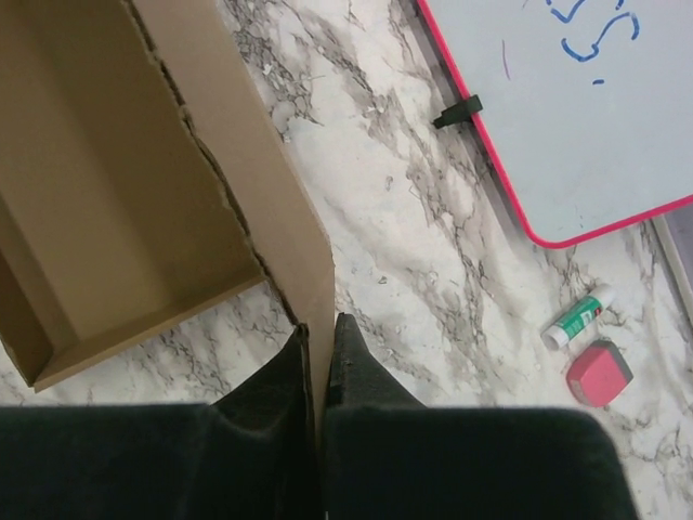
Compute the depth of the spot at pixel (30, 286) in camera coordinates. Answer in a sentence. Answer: The spot at pixel (30, 286) is at a depth of 299 mm.
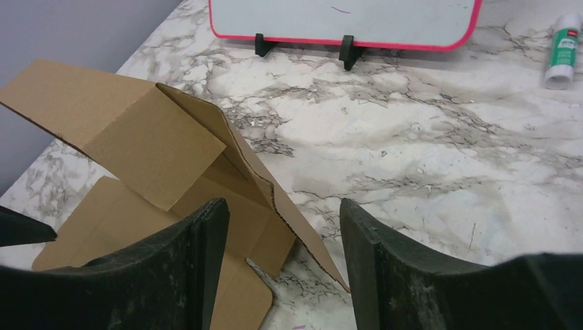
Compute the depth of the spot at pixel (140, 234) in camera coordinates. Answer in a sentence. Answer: The spot at pixel (140, 234) is at a depth of 382 mm.
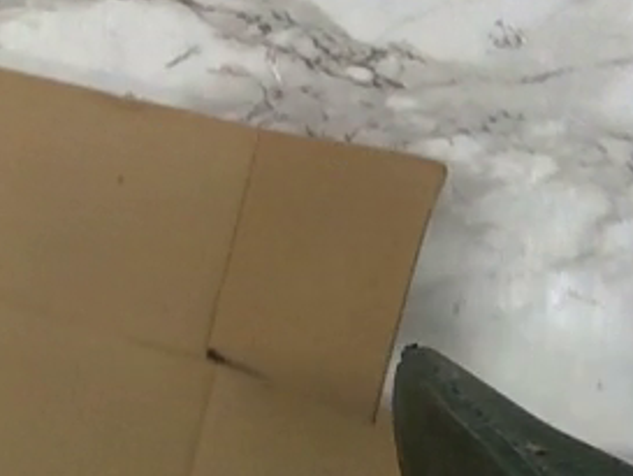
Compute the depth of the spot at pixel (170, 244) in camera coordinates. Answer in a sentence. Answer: The spot at pixel (170, 244) is at a depth of 259 mm.
